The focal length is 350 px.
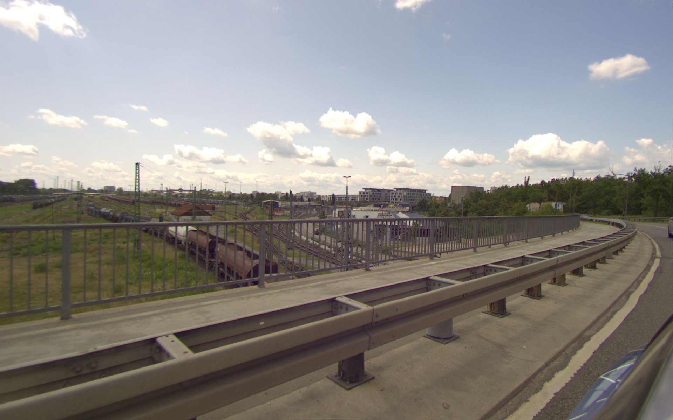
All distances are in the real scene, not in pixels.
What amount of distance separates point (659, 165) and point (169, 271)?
70.6 metres

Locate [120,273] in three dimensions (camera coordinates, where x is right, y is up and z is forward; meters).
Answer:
(-24.95, -7.61, 40.94)

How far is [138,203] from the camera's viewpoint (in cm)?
5162

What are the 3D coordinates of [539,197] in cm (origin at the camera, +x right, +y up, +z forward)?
(4543, 175, 7628)

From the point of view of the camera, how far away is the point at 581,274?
23.2ft

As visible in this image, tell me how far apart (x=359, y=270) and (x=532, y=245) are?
39201mm

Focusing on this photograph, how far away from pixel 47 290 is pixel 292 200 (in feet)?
131

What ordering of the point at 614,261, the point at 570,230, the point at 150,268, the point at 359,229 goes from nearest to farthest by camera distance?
the point at 359,229 < the point at 614,261 < the point at 570,230 < the point at 150,268

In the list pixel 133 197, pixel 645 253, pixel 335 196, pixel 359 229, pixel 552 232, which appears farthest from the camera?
pixel 335 196

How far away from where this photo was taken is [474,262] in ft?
26.6

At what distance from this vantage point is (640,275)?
7.63 meters

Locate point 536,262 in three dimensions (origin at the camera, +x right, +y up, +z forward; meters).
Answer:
(3.18, -0.85, 5.41)

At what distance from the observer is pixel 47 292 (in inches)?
1353

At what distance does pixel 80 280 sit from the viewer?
129 feet

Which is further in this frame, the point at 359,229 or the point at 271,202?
the point at 271,202

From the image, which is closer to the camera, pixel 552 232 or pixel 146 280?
pixel 552 232

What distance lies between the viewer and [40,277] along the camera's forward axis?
4042cm

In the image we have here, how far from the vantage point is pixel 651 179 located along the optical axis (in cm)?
5110

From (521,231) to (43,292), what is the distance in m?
41.8

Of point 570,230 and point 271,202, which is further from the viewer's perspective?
point 271,202

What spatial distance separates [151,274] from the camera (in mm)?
41360

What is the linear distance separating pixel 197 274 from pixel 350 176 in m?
21.2

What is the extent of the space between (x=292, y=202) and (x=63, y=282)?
3746cm
